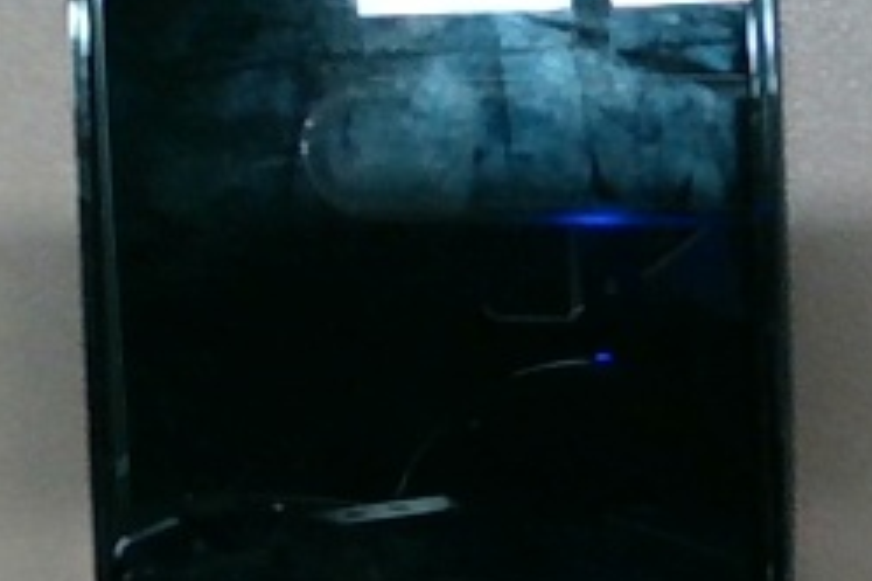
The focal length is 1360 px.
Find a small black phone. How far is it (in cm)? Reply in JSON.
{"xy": [432, 197], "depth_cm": 13.0}
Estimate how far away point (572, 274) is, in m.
0.129
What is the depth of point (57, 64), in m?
0.146
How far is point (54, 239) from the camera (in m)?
0.147
